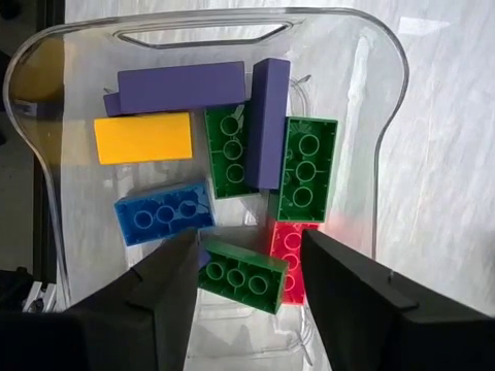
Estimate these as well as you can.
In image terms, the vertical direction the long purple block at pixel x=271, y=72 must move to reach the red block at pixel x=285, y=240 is down.
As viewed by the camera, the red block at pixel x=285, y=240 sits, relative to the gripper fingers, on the right.
